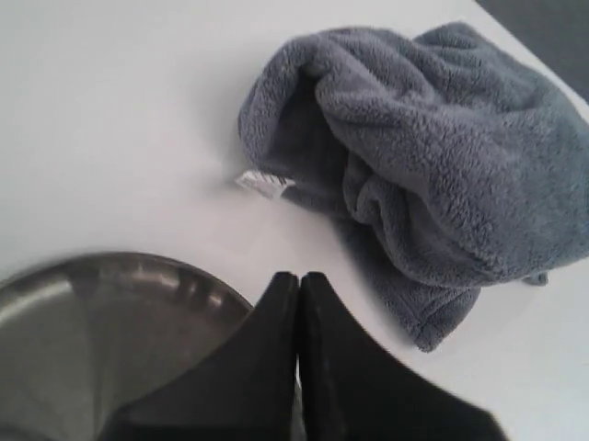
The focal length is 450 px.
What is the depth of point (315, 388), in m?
0.07
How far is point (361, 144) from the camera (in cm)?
27.4
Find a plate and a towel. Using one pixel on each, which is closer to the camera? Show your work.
Plate: pixel (83, 322), depth: about 30.9 cm
Towel: pixel (443, 157), depth: about 24.1 cm
Depths: 24.1 < 30.9
Closer: towel
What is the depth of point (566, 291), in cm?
33.9
